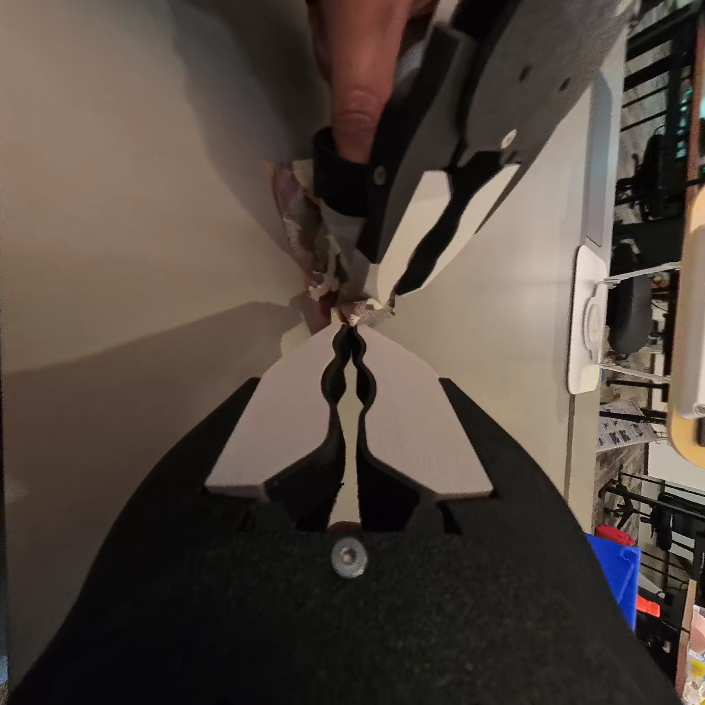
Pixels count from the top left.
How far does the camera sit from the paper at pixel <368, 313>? 0.175 metres
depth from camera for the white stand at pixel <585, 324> 0.459 metres
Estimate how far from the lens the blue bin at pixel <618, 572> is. 0.266 metres
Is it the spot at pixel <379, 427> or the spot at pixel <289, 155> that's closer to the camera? the spot at pixel <379, 427>
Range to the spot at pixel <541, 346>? 0.376 metres
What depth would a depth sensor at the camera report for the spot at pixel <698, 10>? 1.656 metres
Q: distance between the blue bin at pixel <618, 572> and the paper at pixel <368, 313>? 0.332 metres
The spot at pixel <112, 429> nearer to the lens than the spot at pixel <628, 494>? yes
